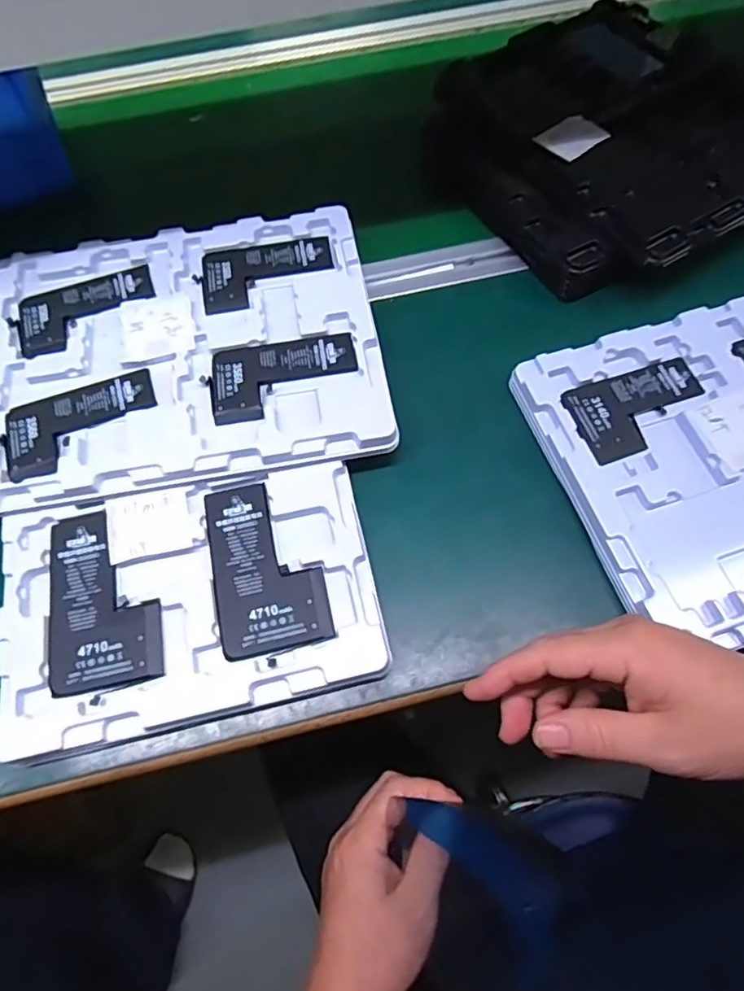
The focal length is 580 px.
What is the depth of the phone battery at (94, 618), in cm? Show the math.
Endpoints: (98, 511), (107, 689)
Actual span: about 10.7 cm
Apparent span = sqrt((107 - 98)^2 + (689 - 511)^2) = 178 px
Depth = focal length * actual span / apparent span = 580 * 10.7 / 178 = 34.9 cm
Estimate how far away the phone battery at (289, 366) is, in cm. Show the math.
Endpoints: (209, 390), (358, 366)
Actual span: about 10.3 cm
Apparent span = sqrt((358 - 209)^2 + (390 - 366)^2) = 151 px
Depth = focal length * actual span / apparent span = 580 * 10.3 / 151 = 39.6 cm
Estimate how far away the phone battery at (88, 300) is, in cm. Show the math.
Endpoints: (9, 327), (153, 287)
Actual span: about 11.0 cm
Apparent span = sqrt((153 - 9)^2 + (327 - 287)^2) = 149 px
Depth = focal length * actual span / apparent span = 580 * 11.0 / 149 = 42.8 cm
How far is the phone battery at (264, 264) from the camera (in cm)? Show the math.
Endpoints: (200, 283), (333, 263)
Actual span: about 10.2 cm
Apparent span = sqrt((333 - 200)^2 + (283 - 263)^2) = 134 px
Depth = focal length * actual span / apparent span = 580 * 10.2 / 134 = 44.1 cm
